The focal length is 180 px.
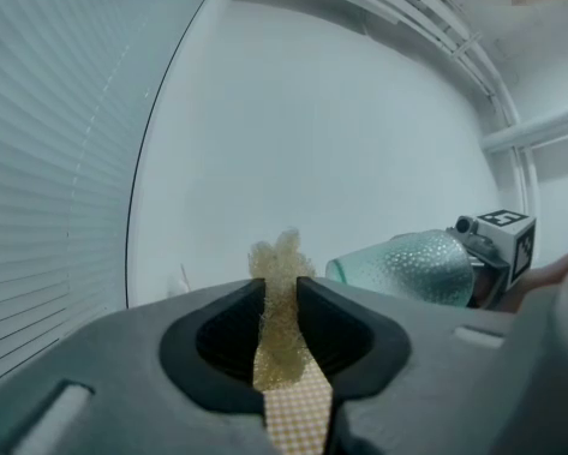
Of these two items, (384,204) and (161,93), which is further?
(384,204)

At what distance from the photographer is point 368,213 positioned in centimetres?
88.1

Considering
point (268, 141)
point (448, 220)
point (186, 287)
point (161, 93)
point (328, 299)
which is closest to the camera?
point (328, 299)

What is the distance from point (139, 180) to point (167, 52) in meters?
0.390

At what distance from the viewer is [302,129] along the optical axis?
2.554 ft

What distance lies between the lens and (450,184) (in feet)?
3.617

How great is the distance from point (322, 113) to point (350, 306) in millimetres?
973

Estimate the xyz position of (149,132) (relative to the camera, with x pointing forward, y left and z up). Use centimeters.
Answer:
(36.7, 35.9, 23.6)

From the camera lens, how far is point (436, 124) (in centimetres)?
107.8

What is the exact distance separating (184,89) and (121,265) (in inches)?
24.24

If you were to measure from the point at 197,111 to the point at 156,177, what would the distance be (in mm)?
414

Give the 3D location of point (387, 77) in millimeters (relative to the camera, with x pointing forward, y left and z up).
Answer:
(935, -781, 1072)

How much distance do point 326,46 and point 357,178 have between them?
934mm

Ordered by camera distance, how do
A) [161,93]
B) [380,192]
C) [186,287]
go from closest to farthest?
1. [161,93]
2. [186,287]
3. [380,192]

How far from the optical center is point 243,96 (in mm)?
698

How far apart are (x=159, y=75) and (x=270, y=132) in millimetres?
508

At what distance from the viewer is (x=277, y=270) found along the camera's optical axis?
12.3 cm

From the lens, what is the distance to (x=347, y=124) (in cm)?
84.4

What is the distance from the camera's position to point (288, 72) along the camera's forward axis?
750mm

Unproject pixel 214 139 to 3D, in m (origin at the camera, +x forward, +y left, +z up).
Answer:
(0.677, 0.300, 0.364)

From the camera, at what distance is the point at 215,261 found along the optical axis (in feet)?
2.297

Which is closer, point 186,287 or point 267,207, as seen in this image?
point 186,287
